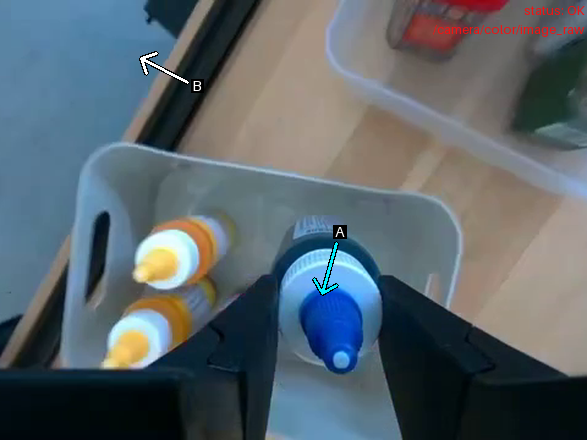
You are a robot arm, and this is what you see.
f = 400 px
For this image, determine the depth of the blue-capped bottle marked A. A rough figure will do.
about 0.10m
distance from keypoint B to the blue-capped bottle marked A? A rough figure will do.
about 1.20m
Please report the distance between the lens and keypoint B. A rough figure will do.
about 1.11m
